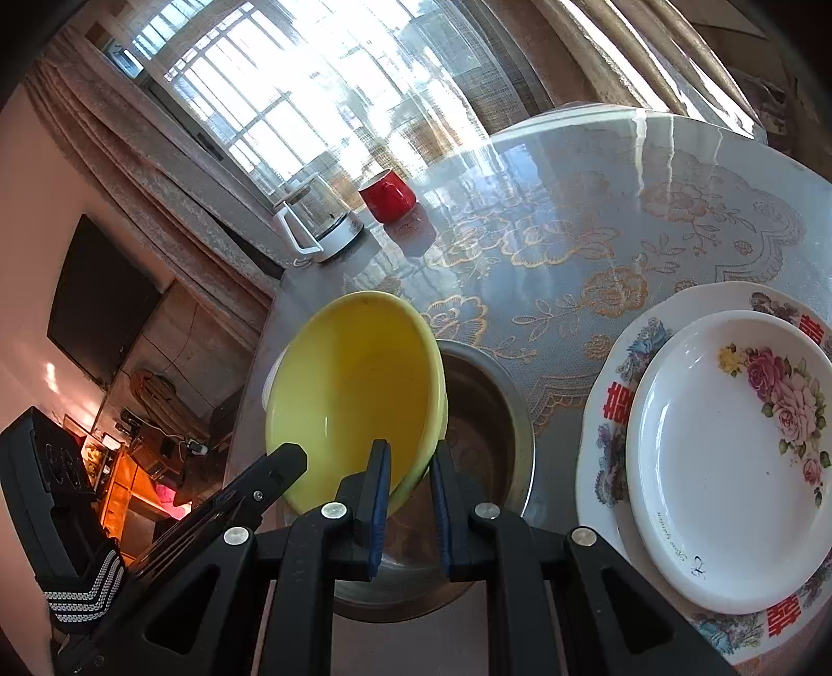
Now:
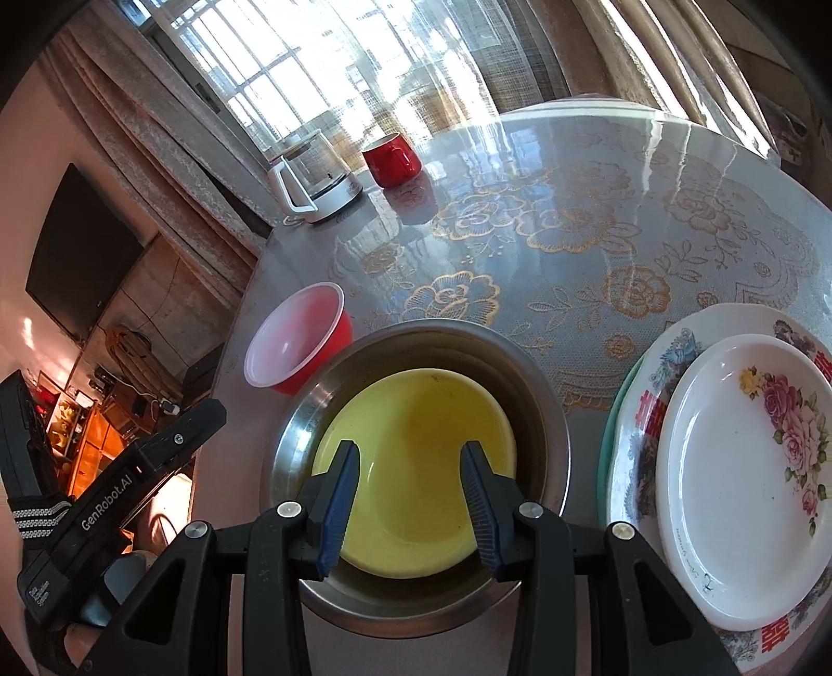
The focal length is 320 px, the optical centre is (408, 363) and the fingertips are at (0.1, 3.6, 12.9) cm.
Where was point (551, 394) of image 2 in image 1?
[521, 399]
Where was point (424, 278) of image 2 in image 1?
[421, 306]
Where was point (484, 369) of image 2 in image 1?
[467, 383]
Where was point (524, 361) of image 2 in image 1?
[496, 371]
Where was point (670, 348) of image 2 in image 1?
[637, 339]
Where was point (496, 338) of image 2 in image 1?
[474, 353]
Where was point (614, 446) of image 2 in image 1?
[581, 437]
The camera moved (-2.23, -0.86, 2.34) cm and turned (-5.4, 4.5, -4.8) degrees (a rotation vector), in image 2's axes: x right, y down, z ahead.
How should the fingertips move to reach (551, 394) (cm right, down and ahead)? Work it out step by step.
Same point in image 1: (521, 399)
Lens distortion: too large to triangulate
Depth ≈ 13.1 cm
Right of the camera ≈ 6.4 cm
Down from the camera ≈ 1.4 cm
Offset = (right, down, depth) − fingertips = (6.4, 1.4, 13.1) − (0.1, 3.6, 12.9) = (6.3, -2.2, 0.2) cm
Would closing now pinch that exact spot? no
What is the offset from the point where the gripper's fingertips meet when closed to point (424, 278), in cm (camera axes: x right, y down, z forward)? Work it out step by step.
Same point in image 1: (421, 306)
Lens distortion: small
Without the rotation = (421, 306) rotated by (5.4, -4.5, 4.8) degrees = (402, 275)
Parallax in x = 402 − 424 = -22 px
Pixels from centre = 402 − 408 = -6 px
Depth = (focal length × move right − pixels from centre × move ahead) / parallax = (320 × (-2.23) − (-6) × 2.34) / (-22) = (-713.6 − (-14.04)) / (-22) = -699.56 / (-22) = 31.8 cm
Right of the camera ≈ 1.7 cm
Down from the camera ≈ -8.6 cm
Offset = (right, down, depth) − fingertips = (1.7, -8.6, 31.8) − (0.1, 3.6, 12.9) = (1.6, -12.2, 18.9) cm
Would closing now pinch that exact spot? no
